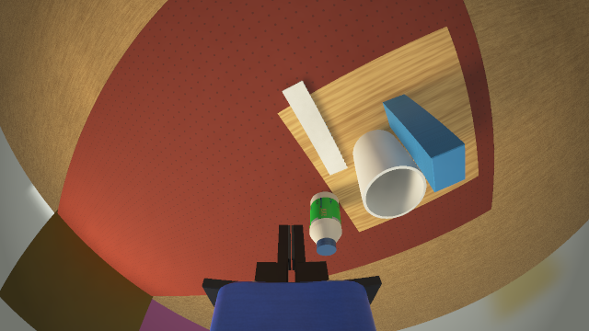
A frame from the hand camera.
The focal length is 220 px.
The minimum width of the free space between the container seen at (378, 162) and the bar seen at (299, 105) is 1.5 cm.
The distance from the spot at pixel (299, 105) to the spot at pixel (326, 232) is 19.0 cm.
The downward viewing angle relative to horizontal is 57 degrees.
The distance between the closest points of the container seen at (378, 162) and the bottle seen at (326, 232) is 6.7 cm.
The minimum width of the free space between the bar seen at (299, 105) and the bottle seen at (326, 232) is 4.0 cm.
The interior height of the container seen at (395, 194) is 10.1 cm.
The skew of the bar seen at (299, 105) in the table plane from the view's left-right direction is 61 degrees.
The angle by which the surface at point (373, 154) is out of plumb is 1 degree.
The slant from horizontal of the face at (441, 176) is 0 degrees.
